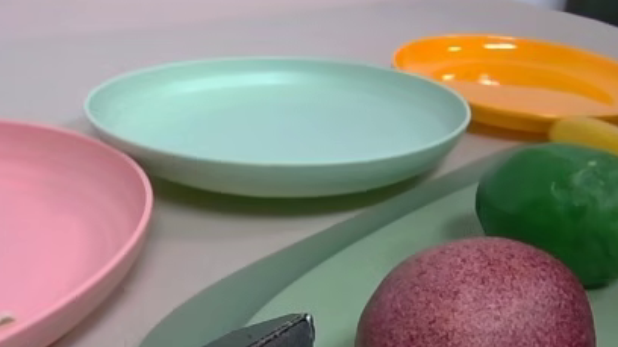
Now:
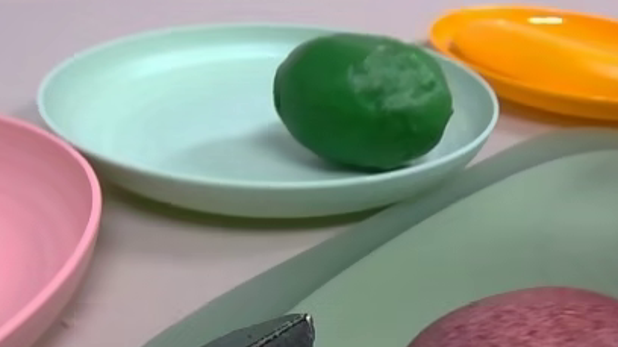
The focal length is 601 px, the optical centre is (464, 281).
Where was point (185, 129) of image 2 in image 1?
[211, 142]
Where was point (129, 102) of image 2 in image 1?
[163, 120]
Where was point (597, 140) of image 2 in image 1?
hidden
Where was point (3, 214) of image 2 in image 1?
[69, 207]
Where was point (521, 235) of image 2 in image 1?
hidden
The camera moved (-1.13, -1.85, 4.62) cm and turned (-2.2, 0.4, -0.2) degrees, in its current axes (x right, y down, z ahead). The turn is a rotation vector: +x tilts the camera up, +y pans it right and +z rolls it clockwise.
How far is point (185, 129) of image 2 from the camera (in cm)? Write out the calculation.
Same point in image 1: (211, 142)
Lens distortion: small
With the camera's turn undone = (211, 142) rotated by (2.2, -0.4, 0.2) degrees = (204, 116)
Parallax in x = 204 − 185 = 19 px
Pixels from centre = 204 − 464 = -260 px
Depth = (focal length × move right − pixels from centre × move ahead) / parallax = (601 × (-1.13) − (-260) × 4.62) / 19 = (-679.13 − (-1201.2)) / 19 = 522.07 / 19 = 27.5 cm
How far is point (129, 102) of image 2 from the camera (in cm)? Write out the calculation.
Same point in image 1: (163, 120)
Lens distortion: small
With the camera's turn undone = (163, 120) rotated by (2.2, -0.4, 0.2) degrees = (155, 93)
Parallax in x = 155 − 129 = 26 px
Pixels from centre = 155 − 464 = -309 px
Depth = (focal length × move right − pixels from centre × move ahead) / parallax = (601 × (-1.13) − (-309) × 4.62) / 26 = (-679.13 − (-1427.58)) / 26 = 748.45 / 26 = 28.8 cm
